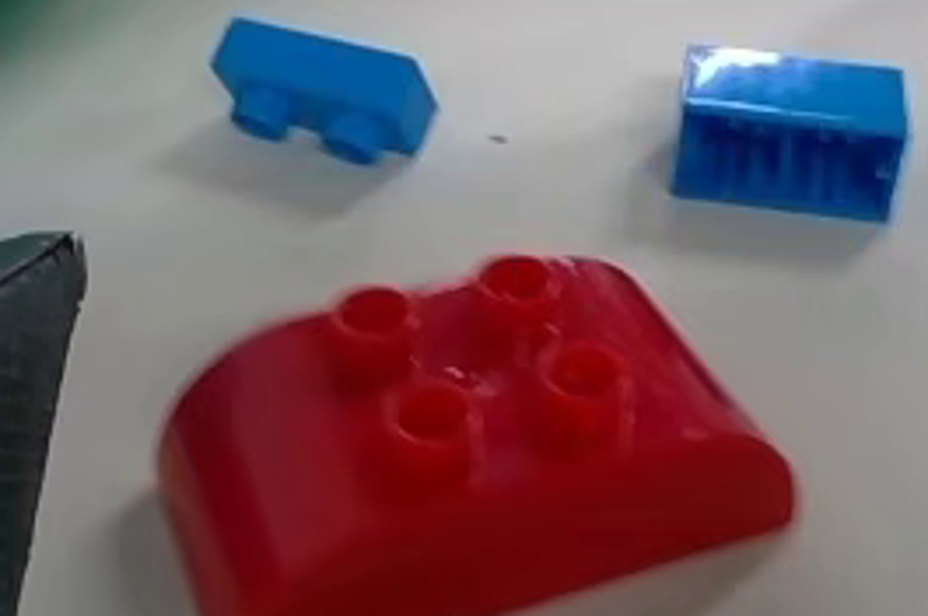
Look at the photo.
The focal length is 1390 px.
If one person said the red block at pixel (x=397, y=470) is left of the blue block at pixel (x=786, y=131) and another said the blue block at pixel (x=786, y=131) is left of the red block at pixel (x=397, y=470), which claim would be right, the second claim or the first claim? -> the first claim
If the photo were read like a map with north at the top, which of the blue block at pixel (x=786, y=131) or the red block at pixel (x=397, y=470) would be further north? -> the blue block
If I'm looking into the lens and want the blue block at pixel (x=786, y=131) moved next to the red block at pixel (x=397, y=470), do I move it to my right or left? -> right
